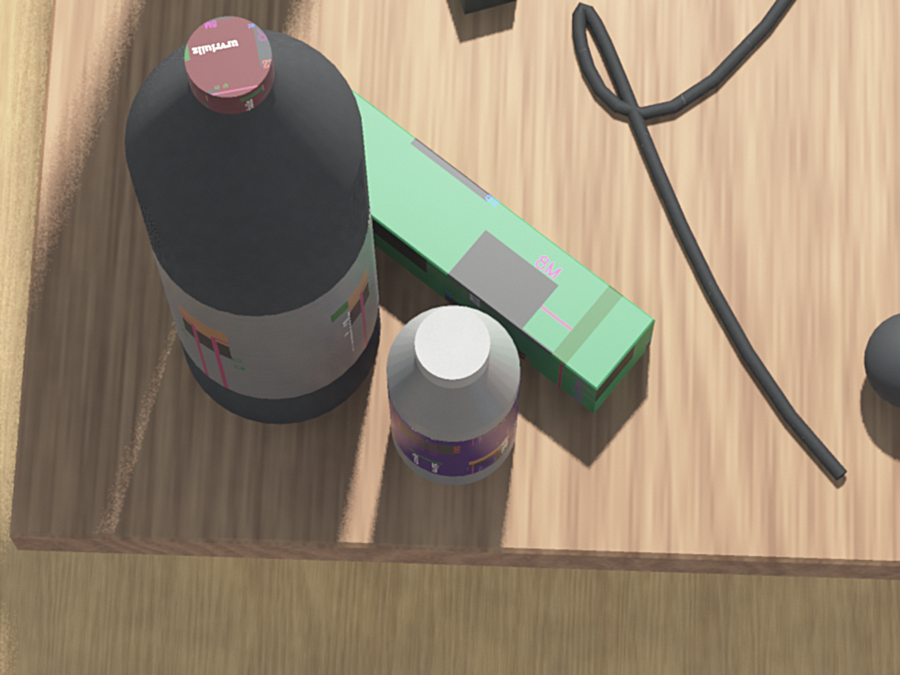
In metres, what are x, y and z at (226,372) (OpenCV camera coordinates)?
(-0.093, 0.015, 1.282)

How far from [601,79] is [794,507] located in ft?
0.699

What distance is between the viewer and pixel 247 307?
1.185 meters

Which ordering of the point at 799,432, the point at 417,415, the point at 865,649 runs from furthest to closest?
the point at 865,649 > the point at 799,432 > the point at 417,415

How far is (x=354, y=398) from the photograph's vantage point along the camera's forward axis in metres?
1.346

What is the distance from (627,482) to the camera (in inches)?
52.52

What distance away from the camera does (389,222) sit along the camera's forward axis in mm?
1330

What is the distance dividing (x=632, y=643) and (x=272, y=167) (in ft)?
3.870

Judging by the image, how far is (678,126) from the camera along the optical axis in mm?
1383

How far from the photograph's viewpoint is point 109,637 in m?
2.229

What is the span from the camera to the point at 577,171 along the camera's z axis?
4.517 ft

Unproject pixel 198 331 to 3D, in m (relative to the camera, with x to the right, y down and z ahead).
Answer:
(-0.102, -0.002, 1.243)

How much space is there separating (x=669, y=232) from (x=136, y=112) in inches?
12.68

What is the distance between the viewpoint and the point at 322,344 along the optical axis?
1252 mm

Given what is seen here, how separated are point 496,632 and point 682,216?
90.7cm

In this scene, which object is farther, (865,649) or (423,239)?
(865,649)
